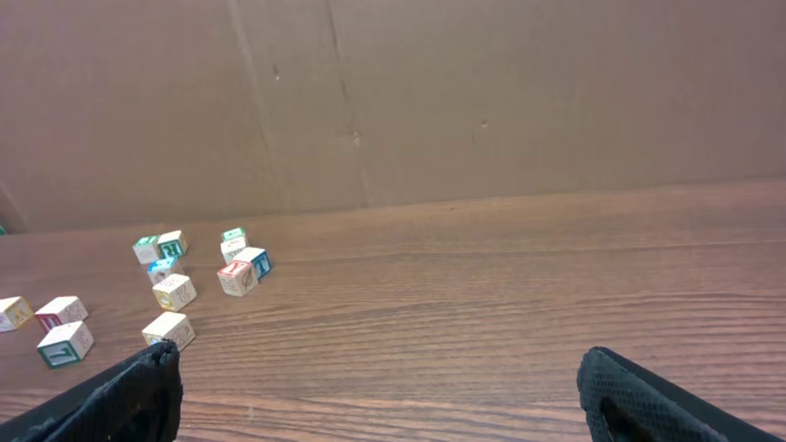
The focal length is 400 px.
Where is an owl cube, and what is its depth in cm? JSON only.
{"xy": [173, 290], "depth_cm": 45.4}
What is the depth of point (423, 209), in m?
0.614
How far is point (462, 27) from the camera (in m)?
0.517
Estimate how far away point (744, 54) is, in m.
0.480
